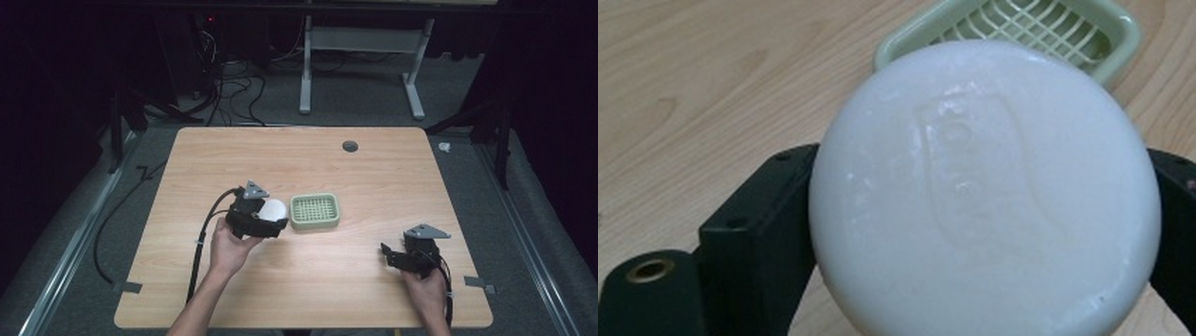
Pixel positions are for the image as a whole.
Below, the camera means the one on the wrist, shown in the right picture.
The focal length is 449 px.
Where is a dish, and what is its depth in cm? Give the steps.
Position in the image: (1030, 11)
Opposite edges: (928, 9), (1140, 25)
Size in the image = √((1140 - 928)² + (25 - 9)²) = 213 px
Physical size ≈ 10.5 cm
Distance = focal length · physical size / size in the image = 449 · 10.5 / 213 = 22.1 cm
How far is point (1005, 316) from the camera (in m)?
0.069
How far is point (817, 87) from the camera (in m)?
0.227
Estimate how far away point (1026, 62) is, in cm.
8.3
